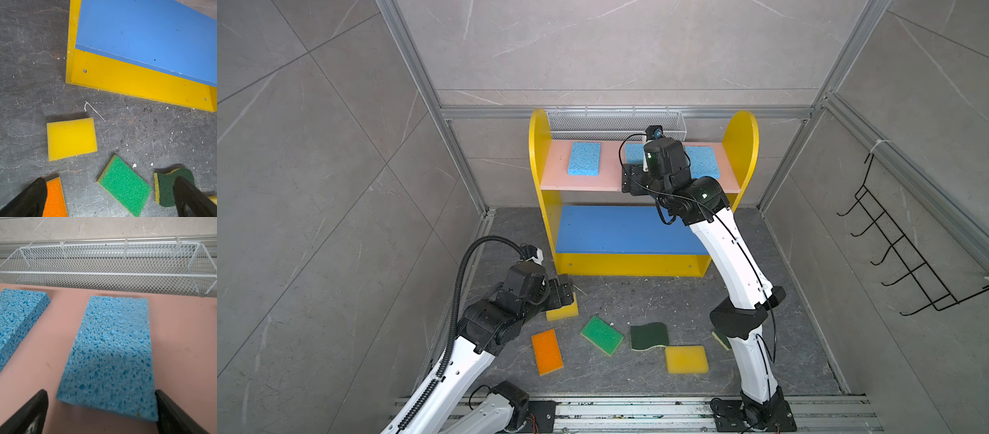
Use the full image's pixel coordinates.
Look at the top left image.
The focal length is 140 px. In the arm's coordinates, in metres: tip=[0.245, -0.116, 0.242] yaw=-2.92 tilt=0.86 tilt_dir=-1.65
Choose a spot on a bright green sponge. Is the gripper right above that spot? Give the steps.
Bright green sponge: at (124, 185)
Going straight down, the gripper lands at: (75, 170)
Error right in the picture ≈ 0.108 m
Error up in the picture ≈ -0.031 m
Picture right, in the arm's axes = (cos(yaw), sin(yaw)) = (cos(-2.92), sin(-2.92)) = (-0.976, -0.220)
Picture up, in the arm's axes = (-sin(yaw), cos(yaw)) = (0.220, -0.976)
Move = error right × picture right + error up × picture up = 0.108 × (-0.976, -0.220) + (-0.031) × (0.220, -0.976) = (-0.112, 0.006) m
New position = tip + move = (0.245, -0.116) + (-0.112, 0.006) = (0.133, -0.110) m
Length of the move = √((-0.112)² + 0.006²) = 0.112 m
Lined up (within 0.02 m)? 0.112 ≥ 0.02, so no
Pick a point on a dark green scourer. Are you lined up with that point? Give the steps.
Dark green scourer: at (163, 189)
Going straight down, the gripper lands at: (75, 170)
Error right in the picture ≈ 0.207 m
Error up in the picture ≈ -0.046 m
Picture right, in the arm's axes = (cos(yaw), sin(yaw)) = (cos(-2.92), sin(-2.92)) = (-0.976, -0.220)
Picture up, in the arm's axes = (-sin(yaw), cos(yaw)) = (0.220, -0.976)
Move = error right × picture right + error up × picture up = 0.207 × (-0.976, -0.220) + (-0.046) × (0.220, -0.976) = (-0.212, -0.001) m
New position = tip + move = (0.245, -0.116) + (-0.212, -0.001) = (0.033, -0.117) m
Length of the move = √((-0.212)² + (-0.001)²) = 0.212 m
Lined up (within 0.02 m)? 0.212 ≥ 0.02, so no
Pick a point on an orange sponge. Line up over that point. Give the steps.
Orange sponge: at (53, 208)
Going straight down, the gripper lands at: (75, 170)
Error right in the picture ≈ -0.037 m
Error up in the picture ≈ -0.059 m
Picture right, in the arm's axes = (cos(yaw), sin(yaw)) = (cos(-2.92), sin(-2.92)) = (-0.976, -0.220)
Picture up, in the arm's axes = (-sin(yaw), cos(yaw)) = (0.220, -0.976)
Move = error right × picture right + error up × picture up = -0.037 × (-0.976, -0.220) + (-0.059) × (0.220, -0.976) = (0.023, 0.066) m
New position = tip + move = (0.245, -0.116) + (0.023, 0.066) = (0.268, -0.050) m
Length of the move = √(0.023² + 0.066²) = 0.070 m
Lined up already (within 0.02 m)? 0.070 ≥ 0.02, so no
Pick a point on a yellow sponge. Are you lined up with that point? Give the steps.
Yellow sponge: at (71, 138)
Going straight down, the gripper lands at: (75, 170)
Error right in the picture ≈ -0.014 m
Error up in the picture ≈ 0.059 m
Picture right, in the arm's axes = (cos(yaw), sin(yaw)) = (cos(-2.92), sin(-2.92)) = (-0.976, -0.220)
Picture up, in the arm's axes = (-sin(yaw), cos(yaw)) = (0.220, -0.976)
Move = error right × picture right + error up × picture up = -0.014 × (-0.976, -0.220) + 0.059 × (0.220, -0.976) = (0.027, -0.055) m
New position = tip + move = (0.245, -0.116) + (0.027, -0.055) = (0.272, -0.171) m
Length of the move = √(0.027² + (-0.055)²) = 0.061 m
Lined up (within 0.02 m)? 0.061 ≥ 0.02, so no
